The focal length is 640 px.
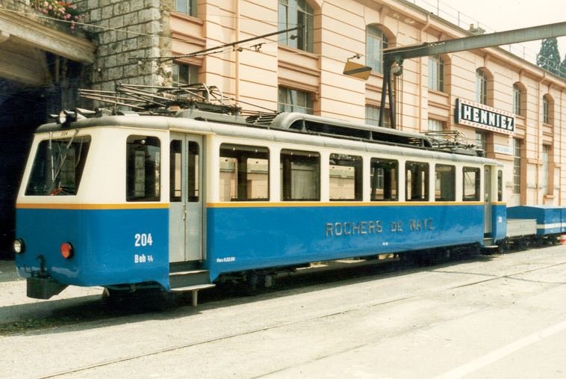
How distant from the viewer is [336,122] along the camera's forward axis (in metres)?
12.1

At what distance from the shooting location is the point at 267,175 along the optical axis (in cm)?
1033

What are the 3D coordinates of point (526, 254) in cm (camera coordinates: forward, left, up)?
(1906, -721, -193)

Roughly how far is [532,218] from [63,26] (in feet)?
52.7

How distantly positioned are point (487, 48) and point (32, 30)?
2140 centimetres

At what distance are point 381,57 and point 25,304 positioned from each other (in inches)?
662

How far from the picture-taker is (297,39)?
2008 cm

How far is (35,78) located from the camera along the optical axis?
643 inches

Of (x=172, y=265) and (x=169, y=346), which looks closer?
(x=169, y=346)

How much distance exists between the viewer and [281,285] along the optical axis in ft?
40.3

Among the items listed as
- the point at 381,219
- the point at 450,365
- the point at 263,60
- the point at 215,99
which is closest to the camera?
the point at 450,365

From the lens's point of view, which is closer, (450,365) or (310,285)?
(450,365)

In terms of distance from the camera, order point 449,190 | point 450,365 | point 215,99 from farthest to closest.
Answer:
1. point 449,190
2. point 215,99
3. point 450,365

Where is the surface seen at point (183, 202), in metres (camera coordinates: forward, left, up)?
(9.26, 1.44, -0.19)

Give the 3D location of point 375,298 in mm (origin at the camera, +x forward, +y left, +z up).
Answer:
(10570, -1530, -1794)

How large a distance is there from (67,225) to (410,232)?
7761 millimetres

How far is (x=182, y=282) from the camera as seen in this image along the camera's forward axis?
912 centimetres

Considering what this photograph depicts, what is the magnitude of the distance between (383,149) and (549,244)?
12953 mm

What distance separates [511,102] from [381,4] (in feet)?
43.4

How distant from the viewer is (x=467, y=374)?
231 inches

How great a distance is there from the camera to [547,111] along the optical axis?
37.6 meters

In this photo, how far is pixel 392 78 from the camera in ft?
76.7
